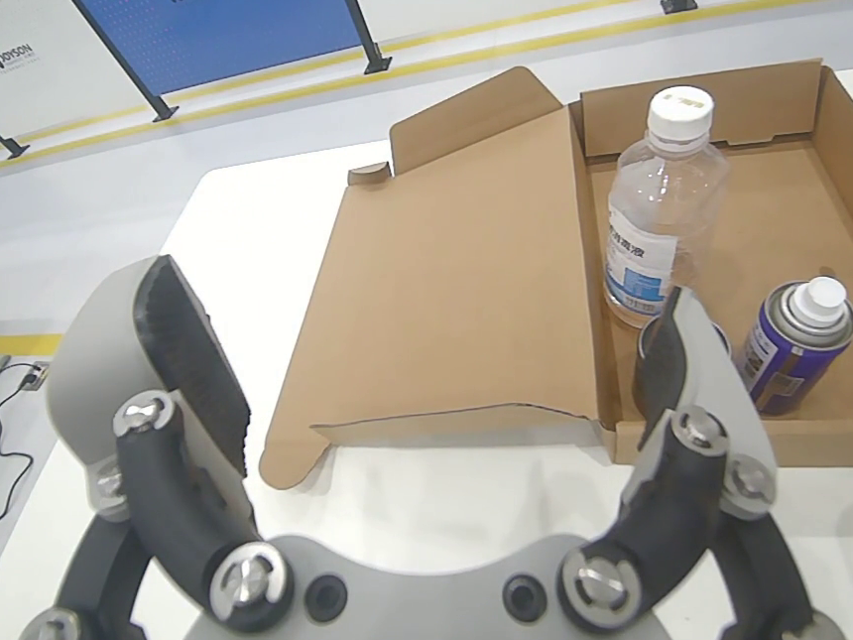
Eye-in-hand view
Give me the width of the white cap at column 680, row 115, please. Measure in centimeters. 3.0 cm
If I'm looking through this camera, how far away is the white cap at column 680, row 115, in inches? 9.2 in
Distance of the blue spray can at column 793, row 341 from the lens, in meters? 0.236 m
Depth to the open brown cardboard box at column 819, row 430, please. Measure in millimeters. 235 mm
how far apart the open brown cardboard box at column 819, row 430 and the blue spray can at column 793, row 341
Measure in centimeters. 4.8 cm
